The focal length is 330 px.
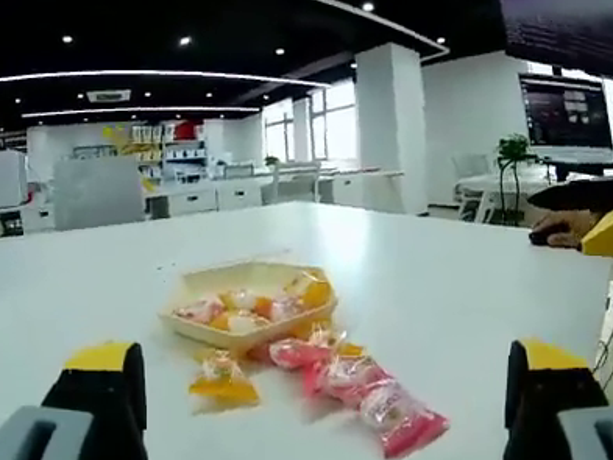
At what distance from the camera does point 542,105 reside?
0.706 m

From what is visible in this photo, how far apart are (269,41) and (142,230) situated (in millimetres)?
4236

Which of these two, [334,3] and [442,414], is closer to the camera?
[442,414]

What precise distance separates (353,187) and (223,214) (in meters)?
2.461

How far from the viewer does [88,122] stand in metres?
5.185

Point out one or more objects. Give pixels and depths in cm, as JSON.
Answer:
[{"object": "shallow yellow bowl", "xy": [253, 309], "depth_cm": 35.2}, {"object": "white table", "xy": [471, 275], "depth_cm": 44.4}, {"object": "monitor", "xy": [568, 111], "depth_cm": 68.8}]

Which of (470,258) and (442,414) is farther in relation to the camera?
(470,258)

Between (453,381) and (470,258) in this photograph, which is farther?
(470,258)

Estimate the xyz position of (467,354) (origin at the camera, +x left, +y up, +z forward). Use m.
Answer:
(-0.144, -0.119, 0.262)

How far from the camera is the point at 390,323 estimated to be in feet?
1.131

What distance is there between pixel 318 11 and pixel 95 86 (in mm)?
4266

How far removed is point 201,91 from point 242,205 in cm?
382.1

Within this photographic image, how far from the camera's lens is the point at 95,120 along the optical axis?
17.123 feet

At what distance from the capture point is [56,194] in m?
1.182

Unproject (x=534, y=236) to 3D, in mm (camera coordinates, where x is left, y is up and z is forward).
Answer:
(-444, -26, 537)

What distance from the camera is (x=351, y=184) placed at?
343.4 centimetres

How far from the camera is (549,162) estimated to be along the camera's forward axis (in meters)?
0.611

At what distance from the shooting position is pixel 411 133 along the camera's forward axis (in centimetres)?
410.5
